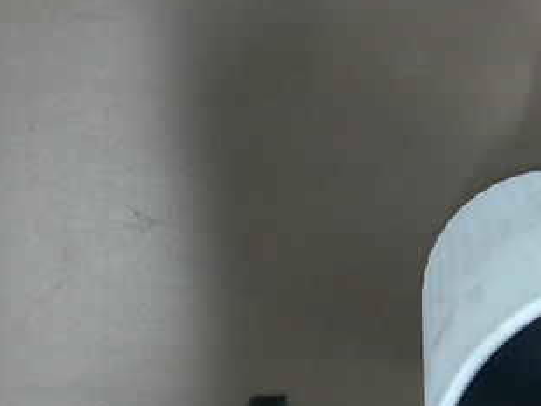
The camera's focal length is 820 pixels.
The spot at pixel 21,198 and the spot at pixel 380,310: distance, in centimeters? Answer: Straight line: 11.3 centimeters.
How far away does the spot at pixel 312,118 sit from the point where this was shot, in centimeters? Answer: Its depth is about 23.5 centimeters.
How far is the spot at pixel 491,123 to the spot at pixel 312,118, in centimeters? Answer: That's roughly 5.1 centimeters.
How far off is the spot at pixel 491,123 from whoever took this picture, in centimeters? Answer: Roughly 22.8 centimeters from the viewpoint.
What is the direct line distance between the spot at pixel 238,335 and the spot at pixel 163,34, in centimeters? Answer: Somewhere around 9.4 centimeters.
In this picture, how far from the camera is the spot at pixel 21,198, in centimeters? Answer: I'd estimate 25.6 centimeters.
